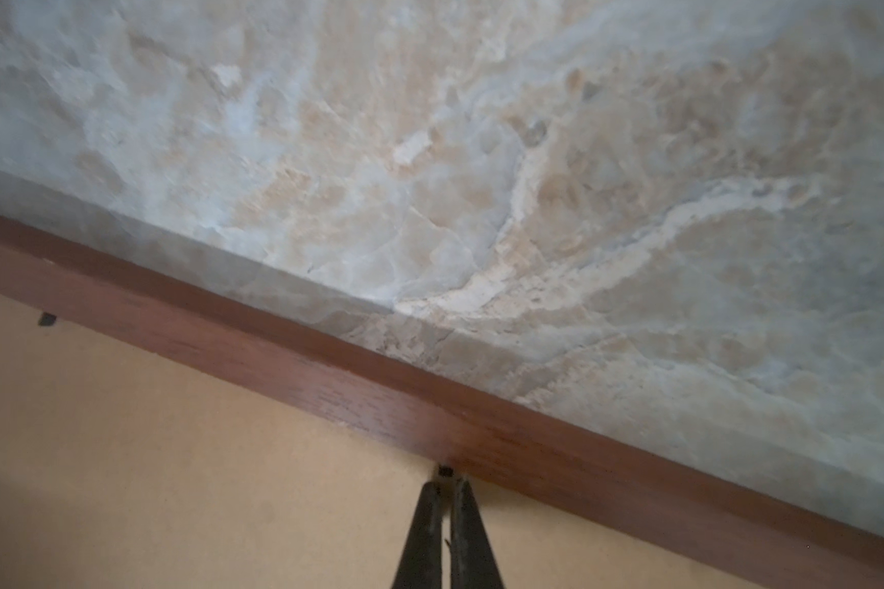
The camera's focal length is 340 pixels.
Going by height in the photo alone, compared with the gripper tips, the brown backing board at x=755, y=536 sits lower.
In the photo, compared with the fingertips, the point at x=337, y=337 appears higher.
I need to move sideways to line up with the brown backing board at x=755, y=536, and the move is 0.07 m to the right.
